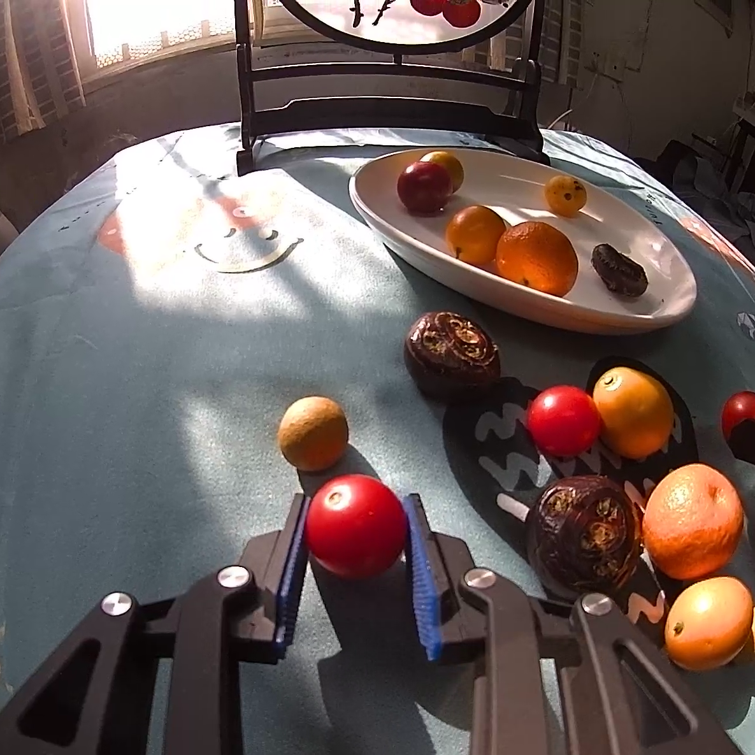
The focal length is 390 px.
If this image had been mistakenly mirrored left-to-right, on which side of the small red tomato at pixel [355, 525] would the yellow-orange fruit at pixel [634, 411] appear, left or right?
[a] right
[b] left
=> [b] left
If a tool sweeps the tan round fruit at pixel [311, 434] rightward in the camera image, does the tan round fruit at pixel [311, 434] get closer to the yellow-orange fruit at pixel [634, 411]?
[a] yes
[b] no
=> [a] yes
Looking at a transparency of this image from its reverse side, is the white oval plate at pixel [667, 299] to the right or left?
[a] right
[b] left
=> [b] left
